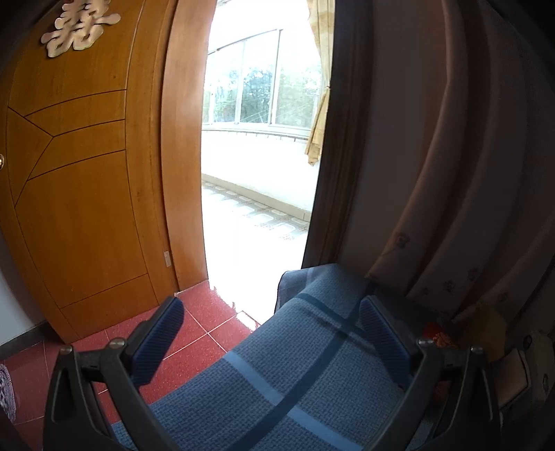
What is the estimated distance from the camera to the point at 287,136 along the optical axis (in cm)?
221.3

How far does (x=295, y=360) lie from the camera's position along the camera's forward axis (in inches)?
6.14

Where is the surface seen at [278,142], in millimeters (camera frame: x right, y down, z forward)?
(77, -1108, 2320)

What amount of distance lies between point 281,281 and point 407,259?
207mm

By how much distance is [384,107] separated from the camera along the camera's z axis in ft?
0.655

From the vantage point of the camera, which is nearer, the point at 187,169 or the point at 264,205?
the point at 187,169

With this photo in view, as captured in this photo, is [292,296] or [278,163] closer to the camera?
[292,296]

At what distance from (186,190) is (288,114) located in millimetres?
1759

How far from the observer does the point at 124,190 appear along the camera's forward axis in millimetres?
699

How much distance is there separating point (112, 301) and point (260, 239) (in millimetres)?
1353

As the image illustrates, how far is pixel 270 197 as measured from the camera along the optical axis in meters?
2.638

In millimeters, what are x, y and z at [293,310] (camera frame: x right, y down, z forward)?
(22, 74, 206)

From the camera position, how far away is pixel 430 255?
187 millimetres

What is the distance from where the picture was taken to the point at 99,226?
663mm

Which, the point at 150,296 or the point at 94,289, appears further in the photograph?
the point at 150,296

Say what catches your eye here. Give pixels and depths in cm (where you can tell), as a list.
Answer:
- pouch (437, 335)
- wooden door (87, 173)
- open doorway (260, 156): 253.6 cm

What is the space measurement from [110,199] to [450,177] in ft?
3.181

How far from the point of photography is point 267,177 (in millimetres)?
2577
